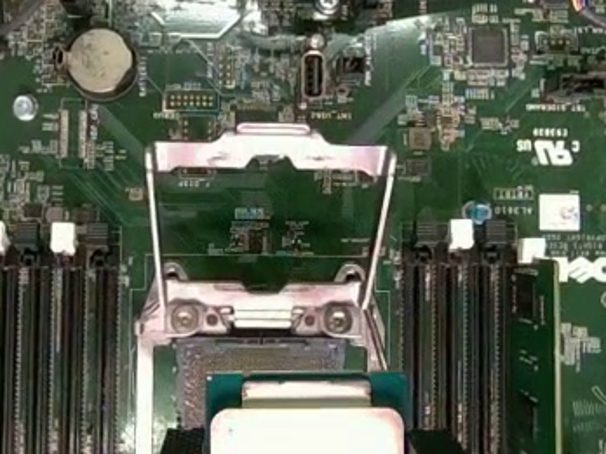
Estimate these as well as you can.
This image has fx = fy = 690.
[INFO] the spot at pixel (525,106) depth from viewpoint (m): 0.222
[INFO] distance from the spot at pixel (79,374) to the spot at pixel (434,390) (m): 0.108
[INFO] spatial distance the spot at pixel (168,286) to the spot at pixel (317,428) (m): 0.077
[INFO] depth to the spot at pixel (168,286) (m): 0.207
